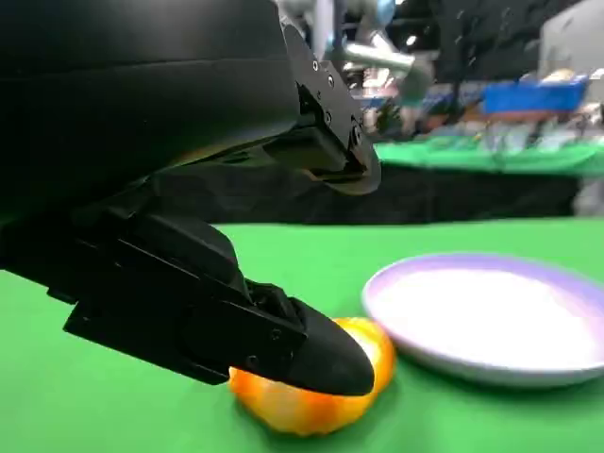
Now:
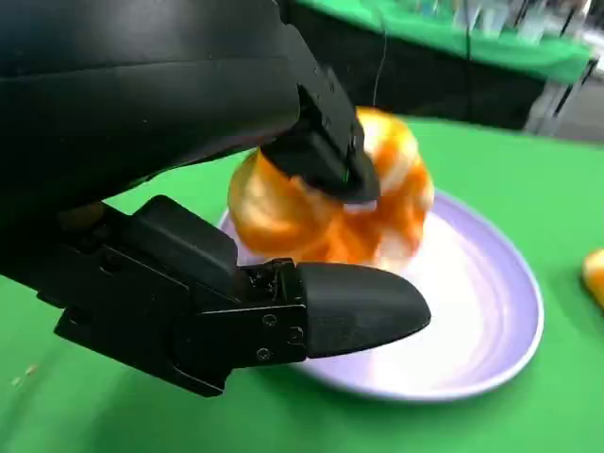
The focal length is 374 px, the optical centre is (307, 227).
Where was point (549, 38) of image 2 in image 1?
[570, 145]
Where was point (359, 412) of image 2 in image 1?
[512, 400]
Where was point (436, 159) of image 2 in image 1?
[503, 245]
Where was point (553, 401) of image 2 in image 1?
out of view
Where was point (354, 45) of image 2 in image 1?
[402, 180]
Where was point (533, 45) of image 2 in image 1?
[556, 153]
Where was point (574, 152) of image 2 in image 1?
out of view
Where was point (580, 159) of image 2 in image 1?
out of view
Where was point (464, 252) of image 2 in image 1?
[554, 299]
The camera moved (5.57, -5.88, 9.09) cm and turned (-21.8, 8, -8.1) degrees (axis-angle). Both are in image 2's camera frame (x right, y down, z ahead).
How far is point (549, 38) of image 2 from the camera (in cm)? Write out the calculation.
In image 1: (570, 145)
Lens distortion: small
Without the rotation = (570, 145) rotated by (21.8, -8, 8.1) degrees = (549, 30)
Shift in y = 30 - 38 = -8 px, too small to triangulate
Depth ≈ 81.7 cm
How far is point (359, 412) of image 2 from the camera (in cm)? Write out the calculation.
In image 1: (512, 400)
Lens distortion: small
Without the rotation = (512, 400) rotated by (21.8, -8, 8.1) degrees = (419, 261)
Shift in y = 261 - 412 = -151 px
Pixels from centre = 261 - 227 = 34 px
Depth = (focal length * move down - pixels from centre * move ahead) / shift = (374 * (-5.88) - 34 * 9.09) / (-151) = (-2199.12 - 309.06) / (-151) = -2508.18 / (-151) = 16.6 cm
